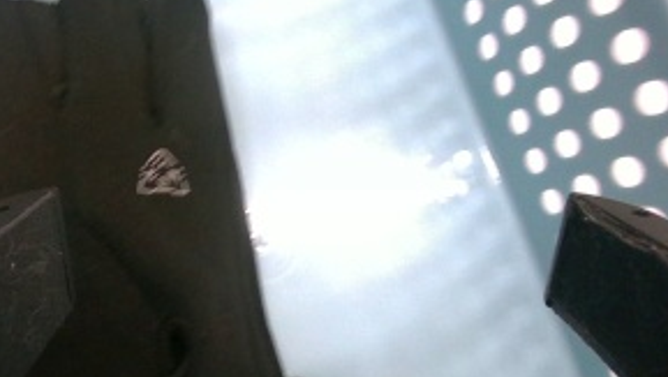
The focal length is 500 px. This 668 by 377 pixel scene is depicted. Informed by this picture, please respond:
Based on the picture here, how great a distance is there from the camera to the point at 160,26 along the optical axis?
0.160m

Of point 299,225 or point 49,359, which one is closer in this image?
point 49,359

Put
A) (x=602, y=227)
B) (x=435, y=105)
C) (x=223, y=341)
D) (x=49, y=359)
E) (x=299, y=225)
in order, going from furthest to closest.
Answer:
(x=435, y=105)
(x=299, y=225)
(x=223, y=341)
(x=49, y=359)
(x=602, y=227)

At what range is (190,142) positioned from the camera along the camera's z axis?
15.0 centimetres

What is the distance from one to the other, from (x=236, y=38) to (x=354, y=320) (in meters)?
0.113

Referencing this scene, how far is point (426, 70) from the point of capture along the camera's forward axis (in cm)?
20.7

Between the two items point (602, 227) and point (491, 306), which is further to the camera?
point (491, 306)

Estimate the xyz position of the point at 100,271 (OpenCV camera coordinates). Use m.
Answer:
(-0.060, 0.021, 0.122)

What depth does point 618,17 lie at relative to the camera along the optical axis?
14.5 cm

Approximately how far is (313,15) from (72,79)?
0.098 metres

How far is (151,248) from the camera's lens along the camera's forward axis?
13.0 centimetres

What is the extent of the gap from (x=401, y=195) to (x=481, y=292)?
45mm

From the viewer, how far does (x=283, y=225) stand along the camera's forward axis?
17.5 centimetres

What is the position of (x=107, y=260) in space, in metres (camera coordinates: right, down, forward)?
(-0.059, 0.019, 0.124)

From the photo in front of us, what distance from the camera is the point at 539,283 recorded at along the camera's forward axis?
0.629 ft

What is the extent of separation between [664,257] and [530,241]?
0.130 m

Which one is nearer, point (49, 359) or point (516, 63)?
point (49, 359)

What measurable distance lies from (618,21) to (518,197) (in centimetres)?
6.9

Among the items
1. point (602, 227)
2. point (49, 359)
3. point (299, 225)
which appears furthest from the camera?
point (299, 225)

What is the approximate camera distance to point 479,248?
19.0 cm

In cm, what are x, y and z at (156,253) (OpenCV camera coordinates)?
(-4.8, 1.7, 13.0)

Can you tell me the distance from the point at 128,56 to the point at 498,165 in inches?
5.46

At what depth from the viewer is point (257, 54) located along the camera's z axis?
0.191 metres
